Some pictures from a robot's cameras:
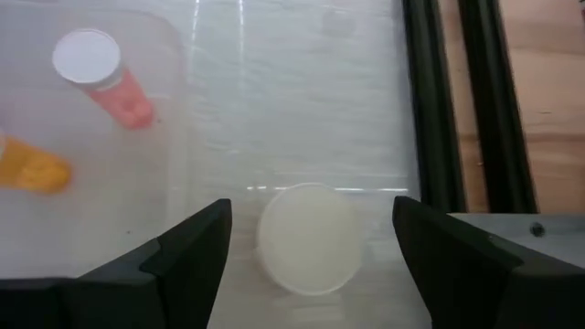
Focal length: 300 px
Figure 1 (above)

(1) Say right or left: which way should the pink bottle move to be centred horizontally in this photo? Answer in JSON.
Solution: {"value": "right"}
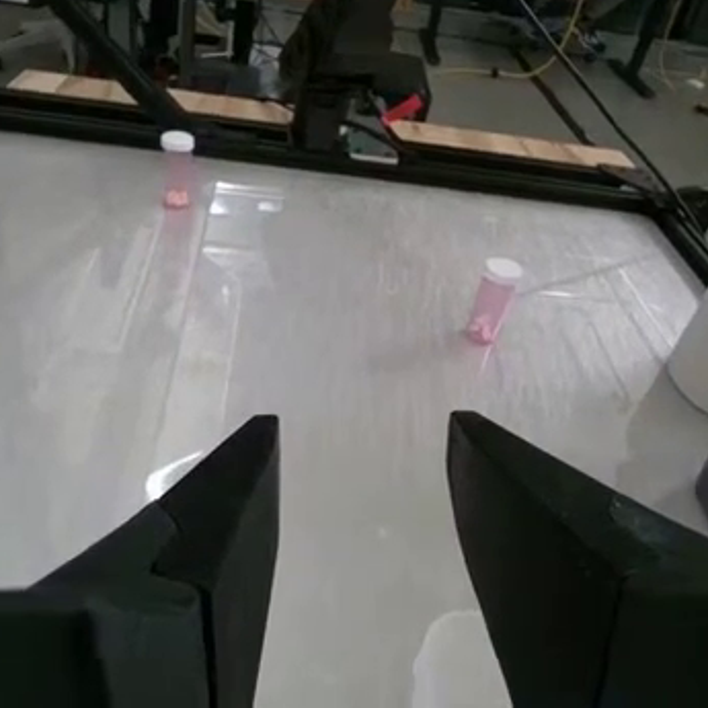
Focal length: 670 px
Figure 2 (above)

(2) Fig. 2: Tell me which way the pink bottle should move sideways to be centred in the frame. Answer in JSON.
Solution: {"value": "left"}
